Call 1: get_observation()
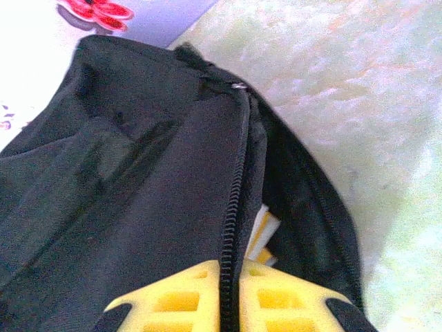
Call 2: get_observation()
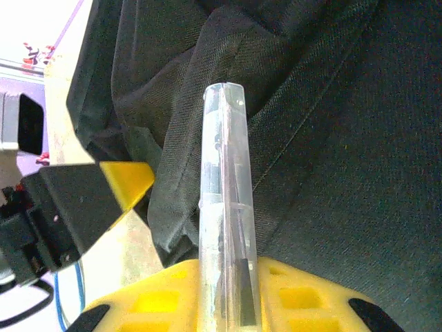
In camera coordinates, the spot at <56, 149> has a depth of 60.7 cm.
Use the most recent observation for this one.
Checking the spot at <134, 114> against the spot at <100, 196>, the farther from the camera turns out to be the spot at <134, 114>.
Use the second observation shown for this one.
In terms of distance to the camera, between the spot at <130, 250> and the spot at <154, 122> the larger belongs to the spot at <130, 250>.
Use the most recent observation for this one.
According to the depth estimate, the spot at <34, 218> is 16.2 cm from the camera.
